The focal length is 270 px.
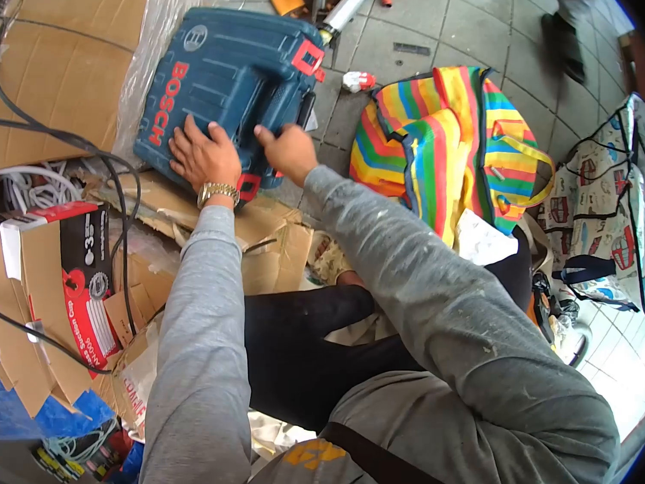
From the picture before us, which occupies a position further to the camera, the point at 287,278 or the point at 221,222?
the point at 287,278

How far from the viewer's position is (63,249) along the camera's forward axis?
0.266 meters

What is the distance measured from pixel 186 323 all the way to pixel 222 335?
0.131ft

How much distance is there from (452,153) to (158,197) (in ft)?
1.795

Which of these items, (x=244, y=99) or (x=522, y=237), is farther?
(x=522, y=237)

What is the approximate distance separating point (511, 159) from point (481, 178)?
8.8 centimetres

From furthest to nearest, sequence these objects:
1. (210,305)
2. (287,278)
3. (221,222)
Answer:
(287,278)
(221,222)
(210,305)

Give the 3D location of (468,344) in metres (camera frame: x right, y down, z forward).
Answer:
(0.127, 0.085, 0.187)

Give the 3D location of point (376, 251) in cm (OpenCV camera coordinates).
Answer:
(6.1, 1.1, 29.5)

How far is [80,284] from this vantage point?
0.327 m

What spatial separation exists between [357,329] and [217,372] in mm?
601

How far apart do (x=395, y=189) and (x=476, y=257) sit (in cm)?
22.0

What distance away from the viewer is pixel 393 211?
0.313m

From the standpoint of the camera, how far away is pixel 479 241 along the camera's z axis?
46.5cm

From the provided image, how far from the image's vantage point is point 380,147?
454mm

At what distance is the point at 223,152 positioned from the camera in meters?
0.383

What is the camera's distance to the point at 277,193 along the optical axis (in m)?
0.728

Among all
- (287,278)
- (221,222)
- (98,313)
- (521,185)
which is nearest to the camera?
(221,222)

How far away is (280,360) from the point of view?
1.426ft

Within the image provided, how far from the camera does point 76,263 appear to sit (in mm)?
308

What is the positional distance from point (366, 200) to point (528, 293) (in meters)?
0.477

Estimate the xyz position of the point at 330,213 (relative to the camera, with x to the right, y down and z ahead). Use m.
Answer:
(0.010, -0.036, 0.335)

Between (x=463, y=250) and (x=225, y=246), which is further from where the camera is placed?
(x=463, y=250)
